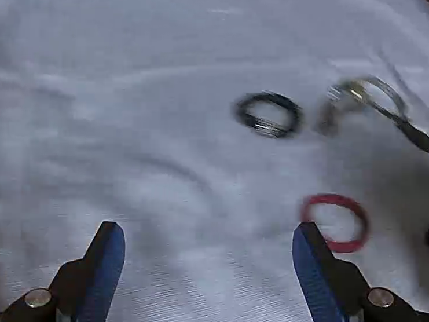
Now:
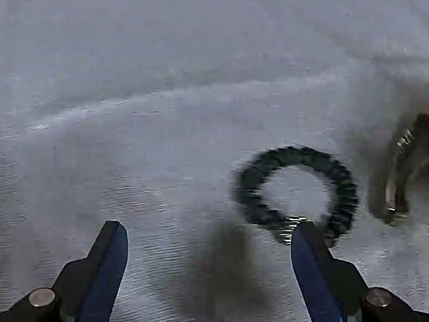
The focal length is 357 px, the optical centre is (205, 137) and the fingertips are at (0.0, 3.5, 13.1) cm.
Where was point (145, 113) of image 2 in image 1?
[163, 87]
